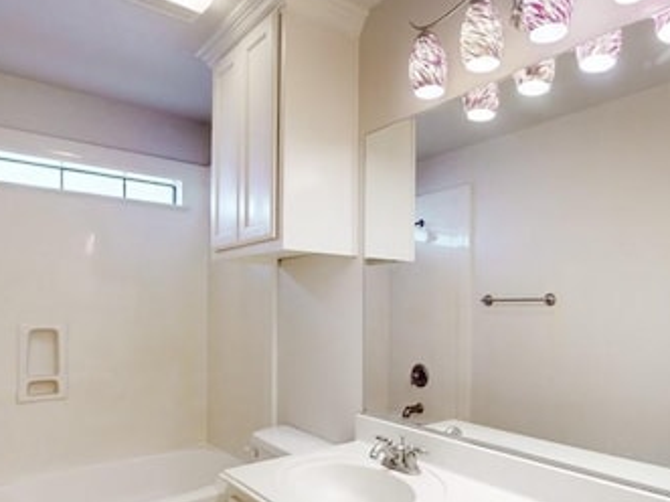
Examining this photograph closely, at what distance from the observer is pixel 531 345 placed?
4.48 feet

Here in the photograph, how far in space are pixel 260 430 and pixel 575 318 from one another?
5.56 feet

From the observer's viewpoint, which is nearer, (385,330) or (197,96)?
(385,330)

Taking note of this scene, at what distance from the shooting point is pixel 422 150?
5.73ft

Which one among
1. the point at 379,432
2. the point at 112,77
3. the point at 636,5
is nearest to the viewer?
the point at 636,5

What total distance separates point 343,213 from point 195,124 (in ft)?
5.67

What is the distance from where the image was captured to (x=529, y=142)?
142 centimetres

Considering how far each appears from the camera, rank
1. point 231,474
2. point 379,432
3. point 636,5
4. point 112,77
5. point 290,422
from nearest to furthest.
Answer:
1. point 636,5
2. point 231,474
3. point 379,432
4. point 290,422
5. point 112,77

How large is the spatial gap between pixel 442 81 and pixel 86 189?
214cm

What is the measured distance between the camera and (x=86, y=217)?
9.39ft

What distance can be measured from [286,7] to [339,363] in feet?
4.40

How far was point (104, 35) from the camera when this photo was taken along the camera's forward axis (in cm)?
228

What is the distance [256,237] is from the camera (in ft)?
6.29

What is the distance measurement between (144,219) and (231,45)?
4.21 ft

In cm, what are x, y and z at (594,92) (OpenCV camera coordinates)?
(70, -42, 127)

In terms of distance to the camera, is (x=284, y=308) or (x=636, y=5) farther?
(x=284, y=308)

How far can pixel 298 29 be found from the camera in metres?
1.89

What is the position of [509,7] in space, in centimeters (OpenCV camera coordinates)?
(51, -69, 144)

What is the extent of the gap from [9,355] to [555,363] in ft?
8.52

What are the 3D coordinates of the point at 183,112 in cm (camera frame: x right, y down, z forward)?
(-87, -79, 313)

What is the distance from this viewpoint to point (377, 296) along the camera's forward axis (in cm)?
186

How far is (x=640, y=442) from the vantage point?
107 cm

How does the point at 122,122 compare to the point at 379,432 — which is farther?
the point at 122,122
